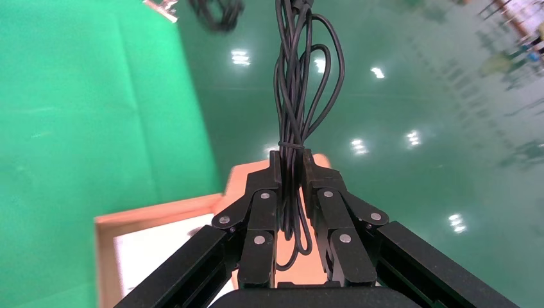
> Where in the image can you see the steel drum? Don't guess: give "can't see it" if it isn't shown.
can't see it
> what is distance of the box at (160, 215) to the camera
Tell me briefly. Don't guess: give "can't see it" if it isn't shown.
Estimated at 43 centimeters.
